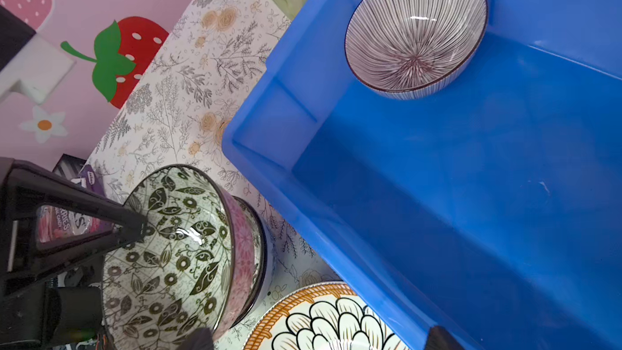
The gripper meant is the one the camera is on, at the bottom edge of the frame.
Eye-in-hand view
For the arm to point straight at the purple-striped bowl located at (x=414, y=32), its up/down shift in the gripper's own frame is 0.071 m up.
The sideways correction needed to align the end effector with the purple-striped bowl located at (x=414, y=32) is 0.096 m to the right.
